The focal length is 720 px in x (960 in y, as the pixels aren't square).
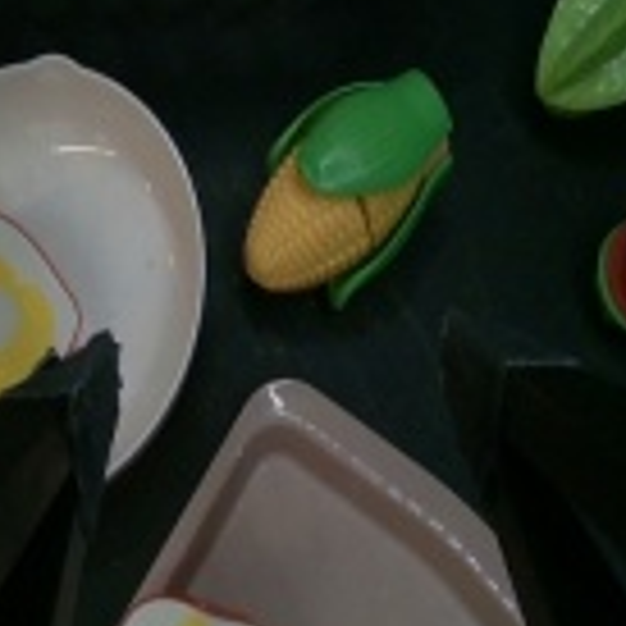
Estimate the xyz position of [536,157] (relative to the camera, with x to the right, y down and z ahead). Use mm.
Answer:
(99, -52, 329)

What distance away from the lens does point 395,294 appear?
12.14 inches

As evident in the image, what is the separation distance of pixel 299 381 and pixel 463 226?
9.1 centimetres

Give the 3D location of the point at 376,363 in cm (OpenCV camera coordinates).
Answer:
(2.6, 1.5, 30.1)

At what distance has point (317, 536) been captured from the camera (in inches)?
11.31

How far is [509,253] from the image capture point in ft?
1.043

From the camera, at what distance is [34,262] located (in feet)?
0.872

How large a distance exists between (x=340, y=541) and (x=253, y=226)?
0.100 metres

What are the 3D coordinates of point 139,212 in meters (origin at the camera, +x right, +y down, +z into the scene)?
(-0.073, -0.032, 0.296)

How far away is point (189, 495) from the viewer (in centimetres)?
28.3

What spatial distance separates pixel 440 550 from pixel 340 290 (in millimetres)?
85

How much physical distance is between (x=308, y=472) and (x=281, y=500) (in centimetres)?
1.4

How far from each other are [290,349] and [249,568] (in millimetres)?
67

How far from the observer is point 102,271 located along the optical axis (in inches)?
11.41

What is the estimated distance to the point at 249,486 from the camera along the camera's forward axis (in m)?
0.286

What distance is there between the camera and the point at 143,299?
29.0 cm

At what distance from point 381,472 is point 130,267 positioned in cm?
11.9

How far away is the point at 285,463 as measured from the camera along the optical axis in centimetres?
29.1
